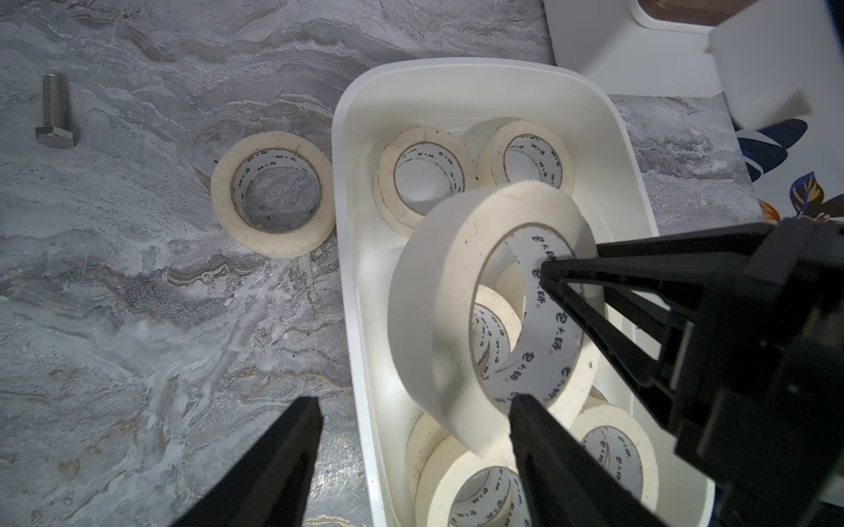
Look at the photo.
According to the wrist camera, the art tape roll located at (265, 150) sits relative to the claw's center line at 0.037 m up.
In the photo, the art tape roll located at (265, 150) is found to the left of the gripper.
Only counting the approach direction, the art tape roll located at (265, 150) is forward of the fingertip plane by 0.233 m.
